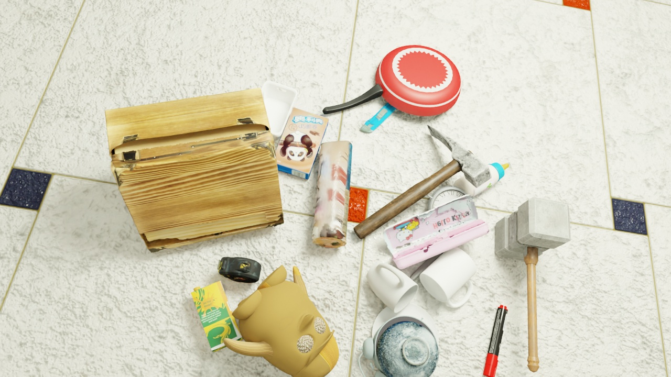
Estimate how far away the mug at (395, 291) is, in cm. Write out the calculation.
Edge pixels: (371, 268), (409, 302)
True span parallel to the image plane: about 10.1 cm
Span in the image = sqrt((409 - 371)^2 + (302 - 268)^2) = 51 px
Focal length: about 480 px
Distance from the camera = focal length * true span / span in the image = 480 * 10.1 / 51 = 95.1 cm
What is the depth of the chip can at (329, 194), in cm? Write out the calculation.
Edge pixels: (337, 140), (328, 247)
True span parallel to the image plane: about 22.7 cm
Span in the image = sqrt((337 - 328)^2 + (247 - 140)^2) = 107 px
Distance from the camera = focal length * true span / span in the image = 480 * 22.7 / 107 = 101.8 cm
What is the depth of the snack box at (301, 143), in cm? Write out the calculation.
Edge pixels: (310, 113), (288, 173)
True span parallel to the image plane: about 14.4 cm
Span in the image = sqrt((310 - 288)^2 + (173 - 113)^2) = 64 px
Distance from the camera = focal length * true span / span in the image = 480 * 14.4 / 64 = 108.0 cm
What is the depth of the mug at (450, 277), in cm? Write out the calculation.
Edge pixels: (433, 297), (472, 258)
True span parallel to the image plane: about 11.2 cm
Span in the image = sqrt((472 - 433)^2 + (297 - 258)^2) = 55 px
Distance from the camera = focal length * true span / span in the image = 480 * 11.2 / 55 = 97.7 cm
